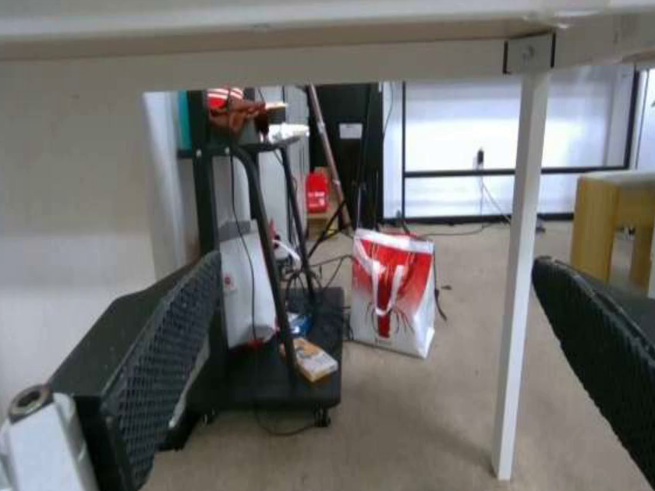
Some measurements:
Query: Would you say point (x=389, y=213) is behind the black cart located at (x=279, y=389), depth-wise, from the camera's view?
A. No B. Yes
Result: B
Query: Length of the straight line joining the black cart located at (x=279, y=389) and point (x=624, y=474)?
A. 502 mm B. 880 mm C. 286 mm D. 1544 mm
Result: B
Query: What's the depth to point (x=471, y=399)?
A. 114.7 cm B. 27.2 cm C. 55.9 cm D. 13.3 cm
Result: A
